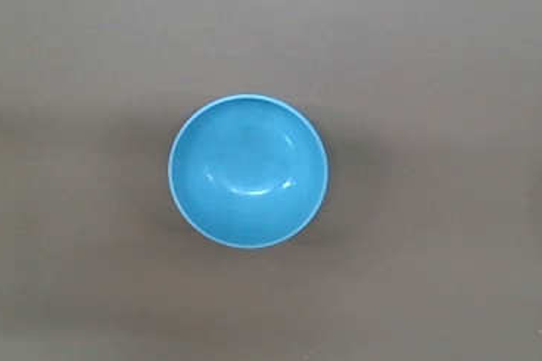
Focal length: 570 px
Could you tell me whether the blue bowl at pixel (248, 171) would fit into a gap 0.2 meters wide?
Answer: Yes.
